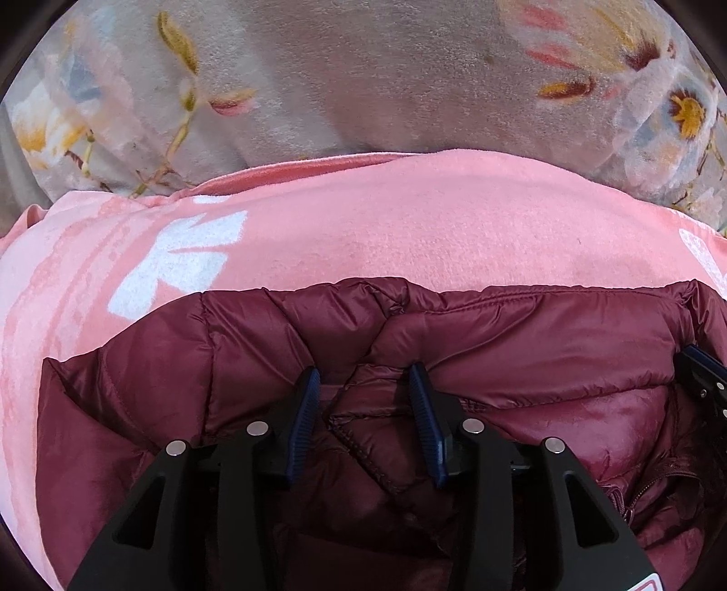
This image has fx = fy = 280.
How much further away from here is the spot at pixel x=600, y=248 than the spot at pixel x=411, y=539?
A: 10.6 cm
B: 6.4 cm
C: 3.9 cm
D: 17.4 cm
B: 6.4 cm
How far does the camera sit from the grey plush floral bedspread at x=363, y=68?
A: 29.9 cm
B: 13.7 cm
B: 13.7 cm
Report the depth value at the spot at pixel x=351, y=353.
A: 11.1 cm
B: 32.9 cm
C: 56.6 cm
D: 19.1 cm
A: 11.1 cm
Give the 3D distance separating the grey plush floral bedspread at x=363, y=68 and the spot at pixel x=600, y=248.
A: 12.4 cm
B: 30.5 cm
C: 47.8 cm
D: 19.4 cm
D: 19.4 cm
Guess how far the spot at pixel x=384, y=455 is from the lens.
A: 23.0 cm
B: 8.7 cm
C: 14.1 cm
B: 8.7 cm
Verify: the spot at pixel x=563, y=410 has smaller depth from the camera than the spot at pixel x=182, y=150.
A: Yes
B: No
A: Yes
From this vantage point, how far off is the spot at pixel x=580, y=370?
A: 9.3 cm
B: 5.8 cm
A: 9.3 cm
